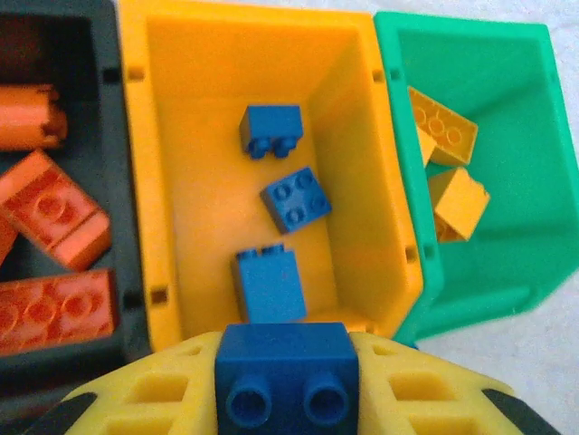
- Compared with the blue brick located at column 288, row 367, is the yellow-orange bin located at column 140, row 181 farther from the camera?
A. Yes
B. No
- A
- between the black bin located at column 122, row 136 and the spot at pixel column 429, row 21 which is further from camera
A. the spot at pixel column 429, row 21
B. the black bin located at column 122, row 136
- A
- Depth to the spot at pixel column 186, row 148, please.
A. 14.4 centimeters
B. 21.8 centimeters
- B
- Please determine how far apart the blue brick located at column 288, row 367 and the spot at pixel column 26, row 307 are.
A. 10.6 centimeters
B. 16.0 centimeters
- B
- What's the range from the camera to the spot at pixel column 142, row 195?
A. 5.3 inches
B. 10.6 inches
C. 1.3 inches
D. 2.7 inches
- A
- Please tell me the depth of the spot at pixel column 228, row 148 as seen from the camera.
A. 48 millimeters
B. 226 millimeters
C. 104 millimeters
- B
